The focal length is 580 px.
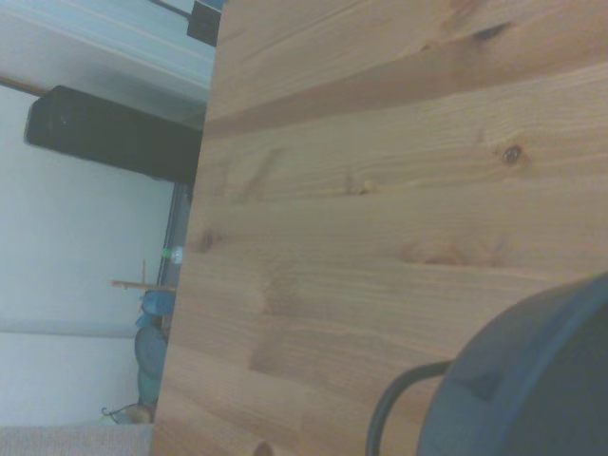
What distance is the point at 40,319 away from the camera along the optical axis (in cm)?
269.1

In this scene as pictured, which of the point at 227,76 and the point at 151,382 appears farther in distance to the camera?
the point at 151,382

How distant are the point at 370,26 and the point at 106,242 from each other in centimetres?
254.9

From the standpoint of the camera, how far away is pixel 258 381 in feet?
1.587

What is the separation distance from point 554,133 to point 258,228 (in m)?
0.281

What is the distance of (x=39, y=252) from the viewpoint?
103.98 inches

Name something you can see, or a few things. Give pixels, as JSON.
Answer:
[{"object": "rack wire", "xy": [381, 408]}]

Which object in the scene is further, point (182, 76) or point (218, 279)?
point (182, 76)

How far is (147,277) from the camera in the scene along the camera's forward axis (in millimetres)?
2924

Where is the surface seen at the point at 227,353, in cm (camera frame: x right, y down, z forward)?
(-6.8, 11.2, 53.0)

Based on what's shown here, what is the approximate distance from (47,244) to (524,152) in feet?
8.719

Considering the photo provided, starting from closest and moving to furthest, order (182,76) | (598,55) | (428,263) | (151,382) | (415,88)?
(598,55)
(428,263)
(415,88)
(182,76)
(151,382)

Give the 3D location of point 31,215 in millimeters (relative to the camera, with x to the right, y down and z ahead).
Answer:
(-1193, -70, 2602)

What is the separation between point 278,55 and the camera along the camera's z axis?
55.2 centimetres

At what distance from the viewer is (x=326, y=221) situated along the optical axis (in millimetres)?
451

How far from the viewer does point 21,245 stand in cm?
260.0

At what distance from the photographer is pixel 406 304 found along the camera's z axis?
0.371m

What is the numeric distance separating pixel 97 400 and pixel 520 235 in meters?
2.907
